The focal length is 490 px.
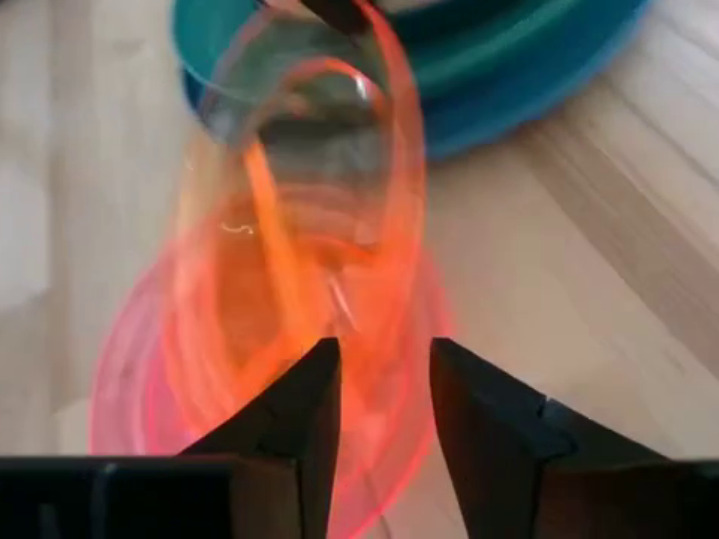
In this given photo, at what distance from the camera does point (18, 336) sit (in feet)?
0.83

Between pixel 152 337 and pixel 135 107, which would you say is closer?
pixel 152 337

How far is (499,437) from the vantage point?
0.236ft

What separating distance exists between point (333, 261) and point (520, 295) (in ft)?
0.25

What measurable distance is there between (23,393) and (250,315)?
5.10 inches

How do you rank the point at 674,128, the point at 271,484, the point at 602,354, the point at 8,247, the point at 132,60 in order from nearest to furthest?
1. the point at 271,484
2. the point at 602,354
3. the point at 674,128
4. the point at 8,247
5. the point at 132,60

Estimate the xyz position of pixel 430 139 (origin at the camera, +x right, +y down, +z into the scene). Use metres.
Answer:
(0.031, -0.056, 0.212)

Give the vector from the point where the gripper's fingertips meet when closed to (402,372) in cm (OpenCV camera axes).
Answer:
(0.9, 1.9, 7.2)

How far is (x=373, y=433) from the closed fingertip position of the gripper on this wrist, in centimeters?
7.7

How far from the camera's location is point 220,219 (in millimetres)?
246

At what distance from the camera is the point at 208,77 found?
0.25 m

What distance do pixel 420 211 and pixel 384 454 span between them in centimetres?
10.1

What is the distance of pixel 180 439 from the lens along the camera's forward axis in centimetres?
19.6

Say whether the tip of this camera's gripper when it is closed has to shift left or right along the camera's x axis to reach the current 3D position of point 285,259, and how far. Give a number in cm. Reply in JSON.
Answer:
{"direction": "left", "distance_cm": 4.1}

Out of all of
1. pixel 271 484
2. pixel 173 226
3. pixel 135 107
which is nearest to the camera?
pixel 271 484

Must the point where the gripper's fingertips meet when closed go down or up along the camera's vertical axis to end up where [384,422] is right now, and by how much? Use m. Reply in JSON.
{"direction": "down", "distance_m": 0.036}

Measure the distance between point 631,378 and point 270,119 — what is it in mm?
198

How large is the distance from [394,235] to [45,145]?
0.898 feet

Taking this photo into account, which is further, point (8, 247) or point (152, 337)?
point (8, 247)

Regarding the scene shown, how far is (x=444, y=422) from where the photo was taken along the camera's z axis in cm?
9.5

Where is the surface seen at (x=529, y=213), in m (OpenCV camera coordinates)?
(0.069, -0.023, 0.198)

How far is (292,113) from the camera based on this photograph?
247 mm

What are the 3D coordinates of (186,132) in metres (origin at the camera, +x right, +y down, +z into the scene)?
(-0.105, -0.083, 0.289)

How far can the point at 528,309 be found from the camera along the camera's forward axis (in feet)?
0.59

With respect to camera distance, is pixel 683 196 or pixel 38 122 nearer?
pixel 683 196

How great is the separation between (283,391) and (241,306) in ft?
0.48

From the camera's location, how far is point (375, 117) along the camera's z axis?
23.3 centimetres
